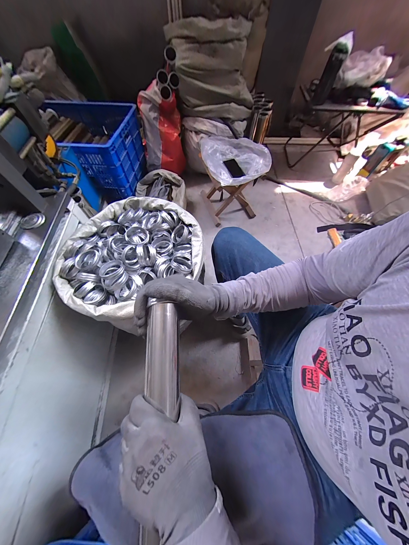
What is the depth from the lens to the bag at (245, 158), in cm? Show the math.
Opposite edges: (202, 160), (271, 160)
Actual size across the line of sight ≈ 38.1 cm
Size in the image = 271 - 202 = 69 px
Focal length ≈ 180 px
Depth = focal length × actual size / size in the image = 180 × 38.1 / 69 = 99.4 cm
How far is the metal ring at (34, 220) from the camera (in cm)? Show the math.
Opposite edges: (19, 225), (45, 217)
Actual size across the line of sight ≈ 7.0 cm
Size in the image = √((45 - 19)² + (225 - 217)²) = 27 px
Depth = focal length × actual size / size in the image = 180 × 7.0 / 27 = 46.7 cm
